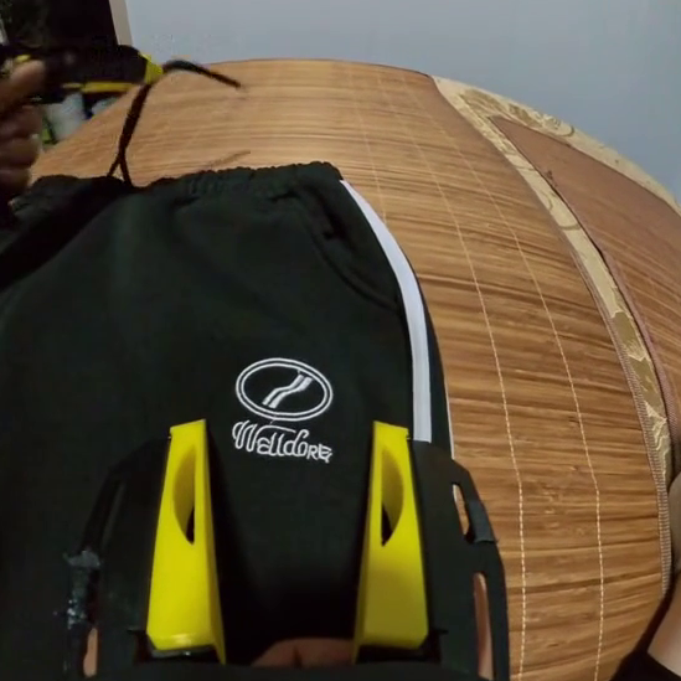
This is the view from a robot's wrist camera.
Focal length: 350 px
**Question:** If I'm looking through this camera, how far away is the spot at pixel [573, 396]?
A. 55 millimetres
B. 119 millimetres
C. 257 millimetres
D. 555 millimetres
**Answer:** C.

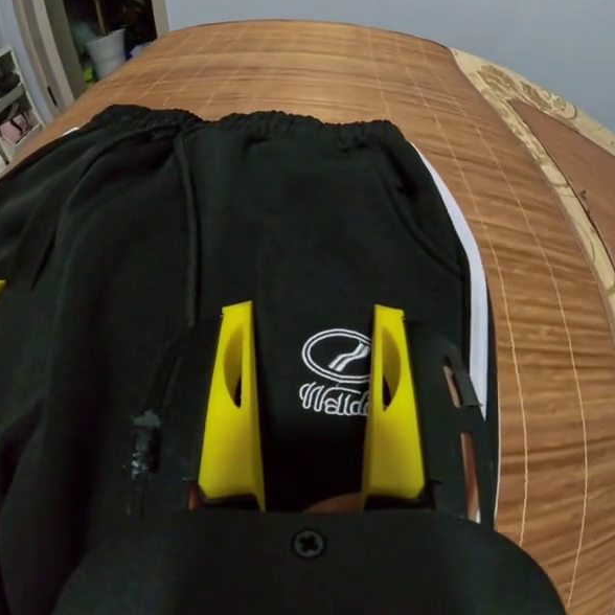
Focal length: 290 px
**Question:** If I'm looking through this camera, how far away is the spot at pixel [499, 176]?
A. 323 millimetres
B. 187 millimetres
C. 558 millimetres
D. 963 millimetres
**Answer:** A.

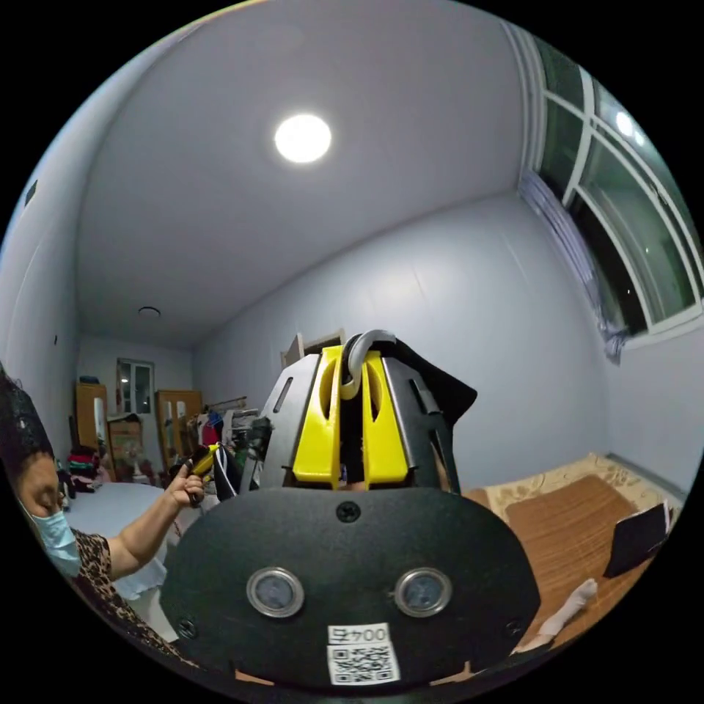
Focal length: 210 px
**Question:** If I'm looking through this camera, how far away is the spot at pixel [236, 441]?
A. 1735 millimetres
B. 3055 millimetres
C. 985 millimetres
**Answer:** B.

